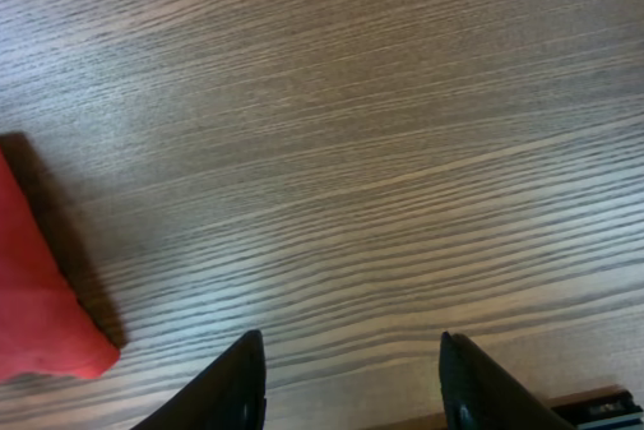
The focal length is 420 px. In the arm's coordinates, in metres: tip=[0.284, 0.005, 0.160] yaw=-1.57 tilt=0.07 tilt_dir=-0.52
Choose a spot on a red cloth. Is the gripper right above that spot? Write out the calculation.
Red cloth: pixel (27, 329)
Spot straight below the gripper: (354, 154)
Offset right in the picture ≈ -0.214 m
Offset up in the picture ≈ -0.112 m
Picture right, in the arm's axes = (cos(yaw), sin(yaw)) = (cos(-1.57), sin(-1.57)) = (0.001, -1.000)
Picture up, in the arm's axes = (-sin(yaw), cos(yaw)) = (1.000, 0.001)
Move = offset right · picture right + offset up · picture up = -0.214 · (0.001, -1.000) + (-0.112) · (1.000, 0.001) = (-0.112, 0.214) m
Target = tip + move = (0.284, 0.005) + (-0.112, 0.214) = (0.172, 0.219) m
Distance to move = √((-0.112)² + 0.214²) = 0.242 m
Lined up (within 0.02 m)? 0.242 ≥ 0.02, so no
